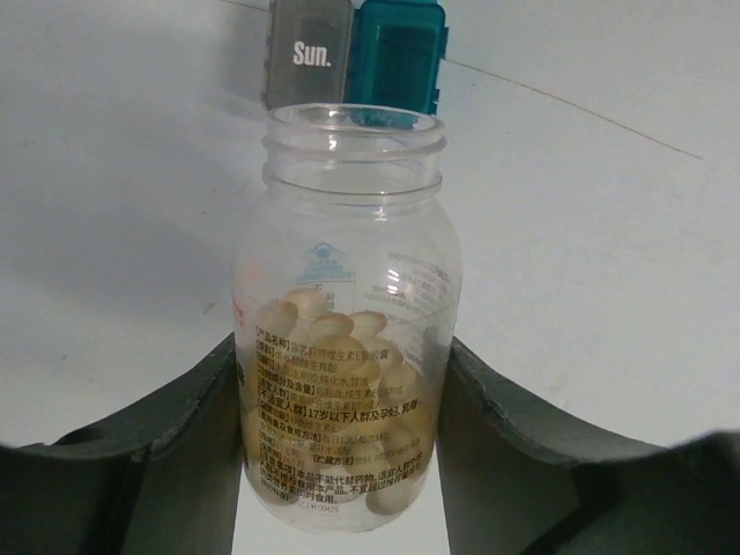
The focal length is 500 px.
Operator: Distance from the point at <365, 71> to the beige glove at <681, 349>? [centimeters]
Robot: There isn't a beige glove in this view.
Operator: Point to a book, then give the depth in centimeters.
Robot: I'd need a view that shows the book, and this one doesn't.
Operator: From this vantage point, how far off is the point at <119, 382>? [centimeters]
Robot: About 22.9 centimetres.
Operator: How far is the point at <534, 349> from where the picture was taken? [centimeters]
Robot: About 19.4 centimetres.
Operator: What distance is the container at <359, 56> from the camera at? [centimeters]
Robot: About 16.4 centimetres.
